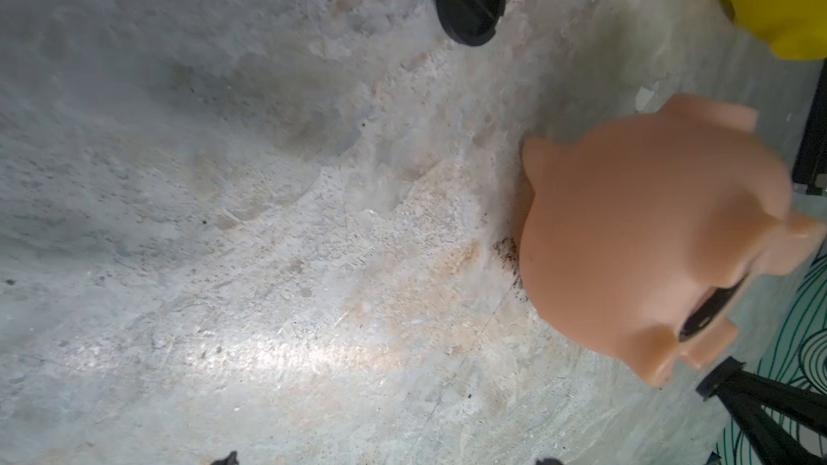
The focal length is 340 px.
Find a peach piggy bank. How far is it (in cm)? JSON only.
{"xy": [660, 220], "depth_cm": 13.6}
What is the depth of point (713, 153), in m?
0.133
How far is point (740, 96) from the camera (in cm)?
28.2
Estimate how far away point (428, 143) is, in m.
0.168
